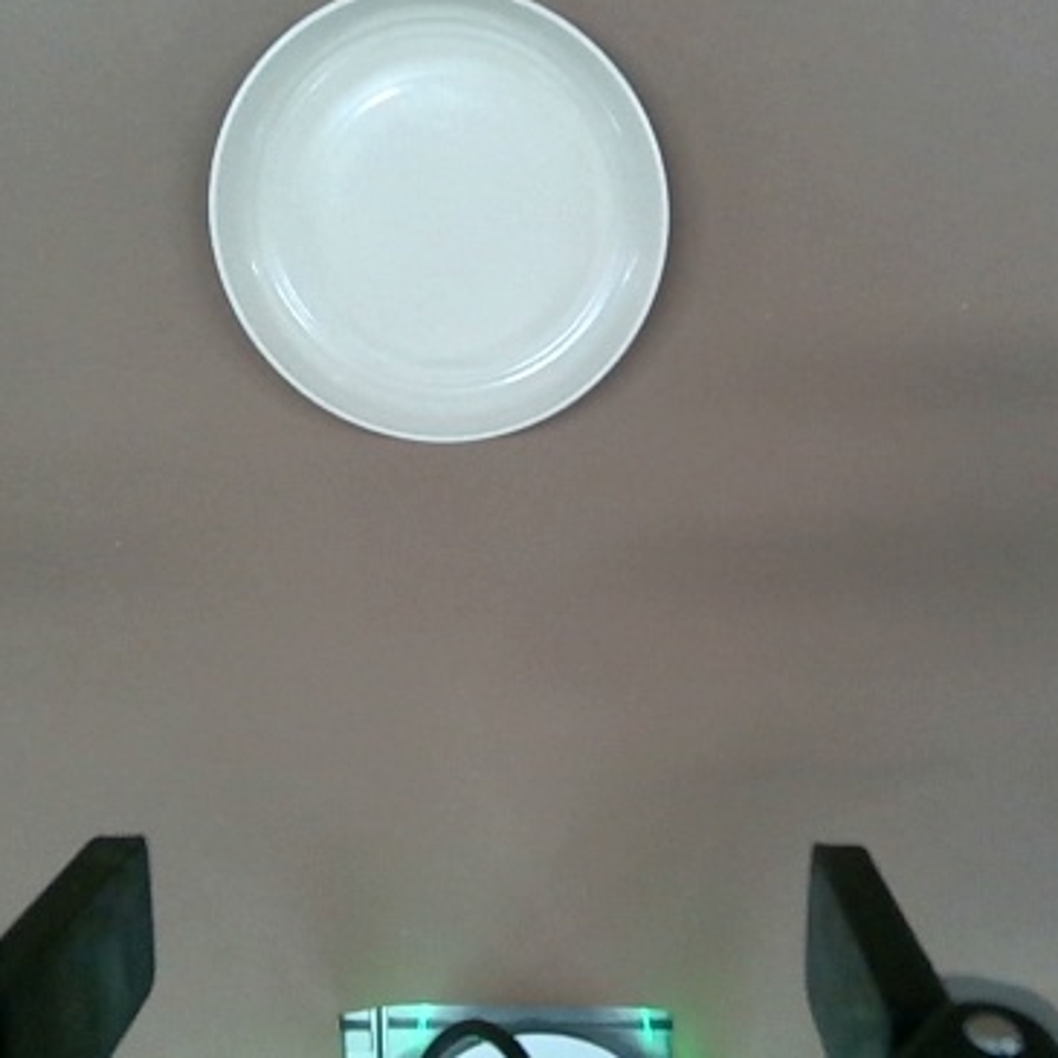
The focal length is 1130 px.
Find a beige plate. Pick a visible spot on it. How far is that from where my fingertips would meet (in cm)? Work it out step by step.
Where the fingertips would meet: pixel (490, 868), depth ≈ 16.4 cm
Beige plate: pixel (439, 207), depth ≈ 50.4 cm
Ahead = object depth − fingertip depth = 50.4 − 16.4 = 34.0 cm
Right of the fingertips ≈ -4.5 cm
Down from the fingertips ≈ -17.3 cm
Distance = √(ahead² + right² + down²) = √(34.0² + (-4.5)² + (-17.3)²) = 38.4 cm
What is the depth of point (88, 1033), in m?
0.13
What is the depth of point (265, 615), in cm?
57.0
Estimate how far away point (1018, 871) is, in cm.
62.6
